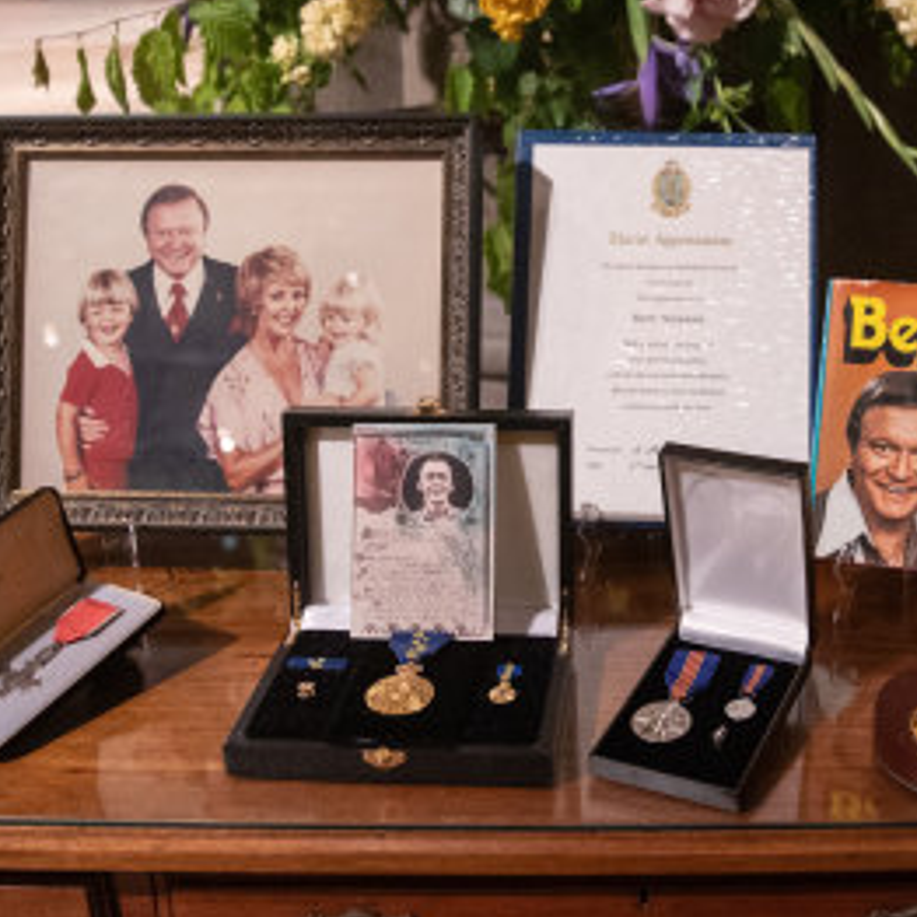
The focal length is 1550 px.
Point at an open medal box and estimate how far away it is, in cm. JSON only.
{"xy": [722, 631], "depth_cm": 118.9}
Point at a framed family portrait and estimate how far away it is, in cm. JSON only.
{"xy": [208, 299], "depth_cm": 128.1}
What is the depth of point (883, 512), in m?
1.235
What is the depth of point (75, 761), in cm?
108.6
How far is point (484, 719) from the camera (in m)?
1.085
